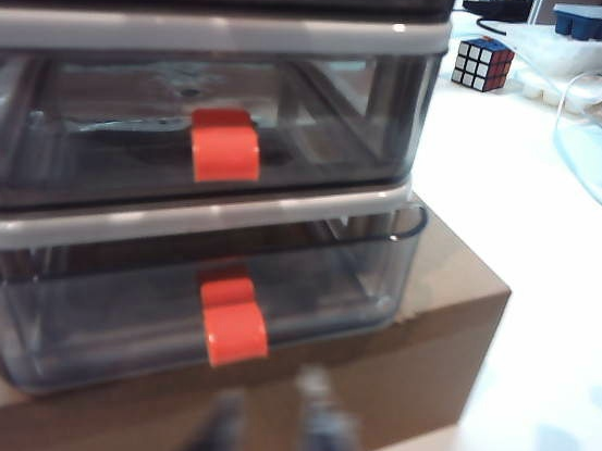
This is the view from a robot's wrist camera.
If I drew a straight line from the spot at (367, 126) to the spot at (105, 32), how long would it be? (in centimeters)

7.9 cm.

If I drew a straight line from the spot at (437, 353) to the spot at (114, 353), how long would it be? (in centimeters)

13.4 cm.

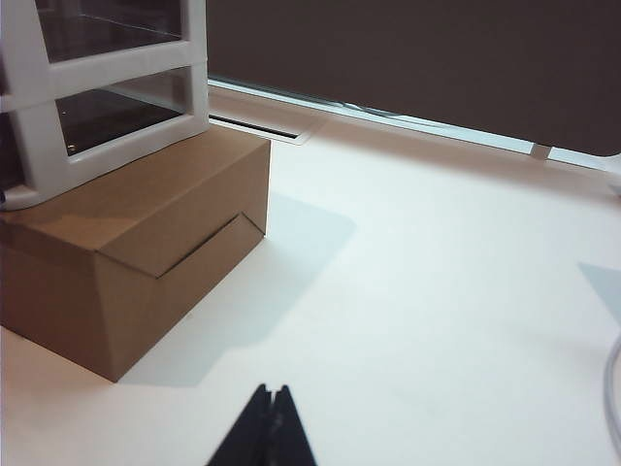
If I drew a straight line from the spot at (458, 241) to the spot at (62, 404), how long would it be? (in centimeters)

33.2 cm.

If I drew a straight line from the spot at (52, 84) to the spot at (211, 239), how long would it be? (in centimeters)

12.5 cm.

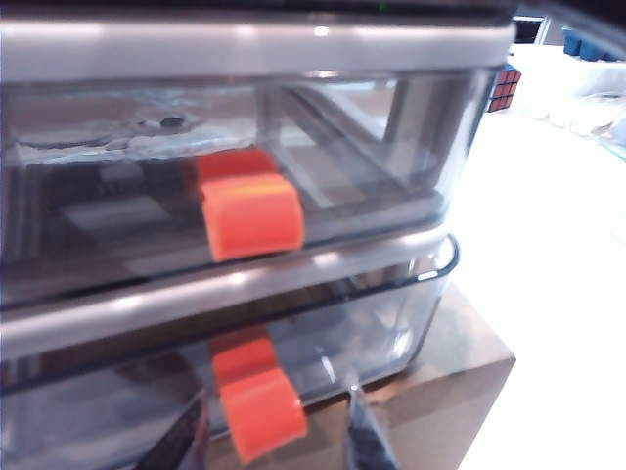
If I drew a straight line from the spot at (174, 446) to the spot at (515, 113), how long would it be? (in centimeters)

73.5 cm.

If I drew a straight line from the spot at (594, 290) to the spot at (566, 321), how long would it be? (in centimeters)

5.4 cm.

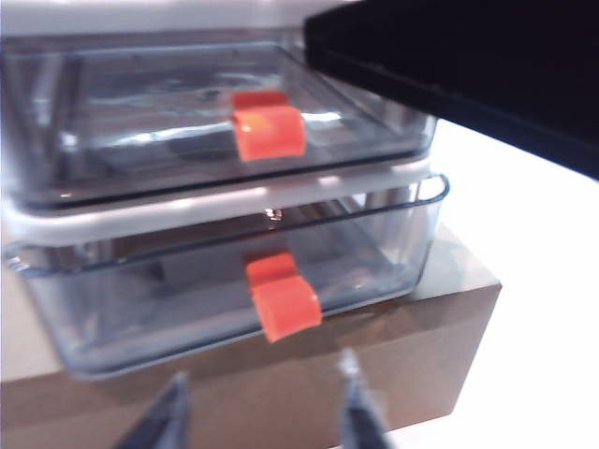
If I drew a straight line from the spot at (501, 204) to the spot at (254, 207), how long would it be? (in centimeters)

35.5 cm.

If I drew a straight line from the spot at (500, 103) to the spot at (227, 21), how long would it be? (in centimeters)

6.7 cm.

